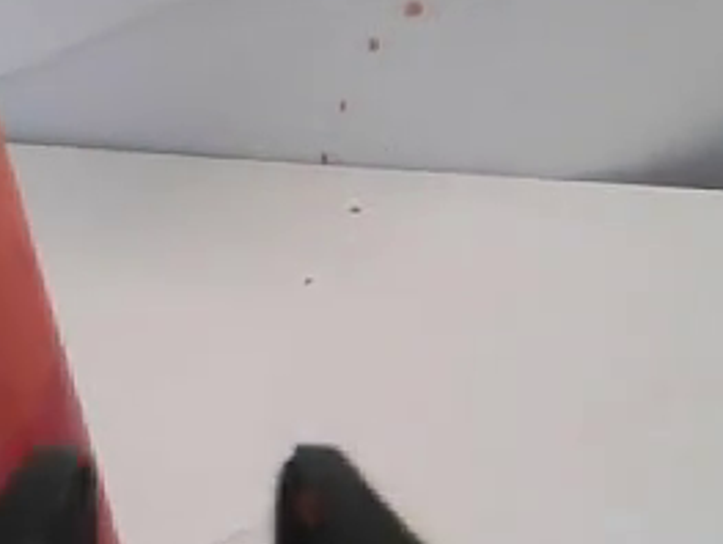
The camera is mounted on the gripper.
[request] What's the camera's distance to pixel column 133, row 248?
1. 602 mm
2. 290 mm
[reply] 1
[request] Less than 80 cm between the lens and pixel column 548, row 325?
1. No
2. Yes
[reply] 2
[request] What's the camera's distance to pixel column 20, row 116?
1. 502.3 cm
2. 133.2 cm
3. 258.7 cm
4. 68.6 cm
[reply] 4
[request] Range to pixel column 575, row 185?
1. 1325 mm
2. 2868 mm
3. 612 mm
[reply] 3
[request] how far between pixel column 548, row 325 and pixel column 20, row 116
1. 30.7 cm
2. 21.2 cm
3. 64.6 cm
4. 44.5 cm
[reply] 1
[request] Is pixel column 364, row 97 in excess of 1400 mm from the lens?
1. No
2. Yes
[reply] 1
